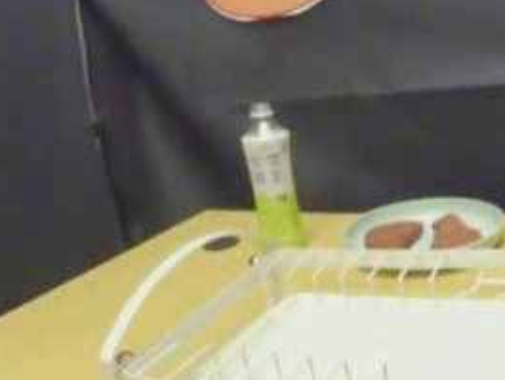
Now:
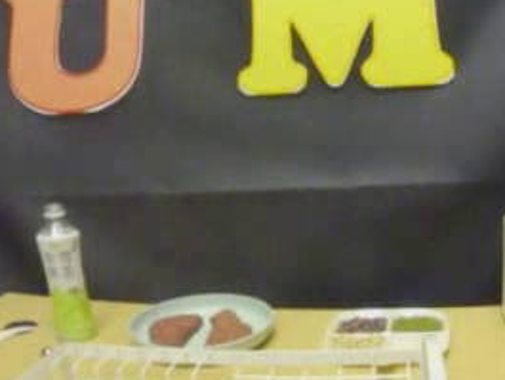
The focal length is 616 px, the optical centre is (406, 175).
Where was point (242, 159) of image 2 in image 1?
[461, 54]
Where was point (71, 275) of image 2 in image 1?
[280, 180]
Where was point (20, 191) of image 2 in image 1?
[219, 101]
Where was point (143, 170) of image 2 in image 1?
[353, 71]
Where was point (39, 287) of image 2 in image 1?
[242, 198]
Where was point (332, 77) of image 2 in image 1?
out of view
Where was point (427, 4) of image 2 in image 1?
out of view
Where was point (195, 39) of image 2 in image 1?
out of view
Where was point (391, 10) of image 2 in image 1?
out of view
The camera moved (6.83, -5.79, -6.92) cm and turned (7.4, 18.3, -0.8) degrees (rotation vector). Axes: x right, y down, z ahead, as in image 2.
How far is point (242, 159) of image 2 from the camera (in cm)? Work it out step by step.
Match in image 1: (461, 54)
Lens distortion: too large to triangulate
Estimated depth ≈ 98.3 cm
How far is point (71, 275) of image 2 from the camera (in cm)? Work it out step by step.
Match in image 1: (280, 180)
Lens distortion: too large to triangulate
Estimated depth ≈ 73.2 cm
